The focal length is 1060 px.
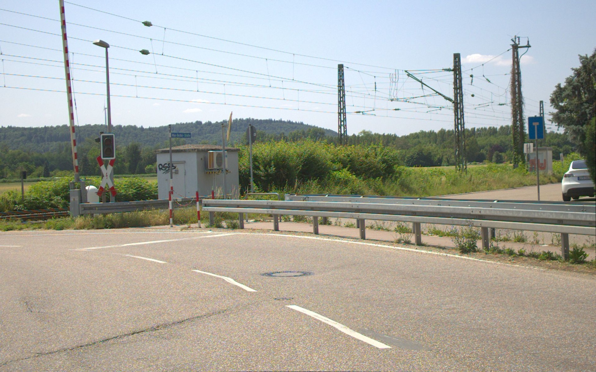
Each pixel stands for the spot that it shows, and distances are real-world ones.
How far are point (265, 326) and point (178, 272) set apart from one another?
5.80m

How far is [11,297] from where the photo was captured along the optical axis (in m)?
13.4

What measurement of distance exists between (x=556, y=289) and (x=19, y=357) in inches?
275

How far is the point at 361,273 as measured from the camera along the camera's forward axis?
49.8ft

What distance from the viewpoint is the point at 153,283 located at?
572 inches

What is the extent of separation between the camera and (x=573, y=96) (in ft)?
94.8

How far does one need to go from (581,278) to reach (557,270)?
101 centimetres

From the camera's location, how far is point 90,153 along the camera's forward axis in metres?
32.7

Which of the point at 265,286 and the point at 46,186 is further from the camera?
the point at 46,186

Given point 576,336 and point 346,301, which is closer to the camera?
point 576,336

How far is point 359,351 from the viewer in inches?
349

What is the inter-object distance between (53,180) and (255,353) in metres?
52.6

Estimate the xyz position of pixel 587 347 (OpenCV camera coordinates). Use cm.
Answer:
(247, 139, 902)

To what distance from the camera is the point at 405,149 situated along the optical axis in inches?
2022

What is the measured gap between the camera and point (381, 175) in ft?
162

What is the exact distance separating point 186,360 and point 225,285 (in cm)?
529

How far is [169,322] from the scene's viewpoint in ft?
35.2

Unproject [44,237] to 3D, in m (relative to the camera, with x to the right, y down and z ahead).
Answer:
(-6.38, 1.40, 27.04)

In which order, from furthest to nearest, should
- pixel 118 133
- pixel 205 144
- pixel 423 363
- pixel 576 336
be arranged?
pixel 205 144, pixel 118 133, pixel 576 336, pixel 423 363

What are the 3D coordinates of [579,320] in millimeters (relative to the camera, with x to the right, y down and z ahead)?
(2765, 1343, 10364)

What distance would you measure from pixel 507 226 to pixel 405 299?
4.76 meters

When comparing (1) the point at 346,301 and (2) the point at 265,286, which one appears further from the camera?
(2) the point at 265,286

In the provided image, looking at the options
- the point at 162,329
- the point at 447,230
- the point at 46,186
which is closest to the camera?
the point at 162,329
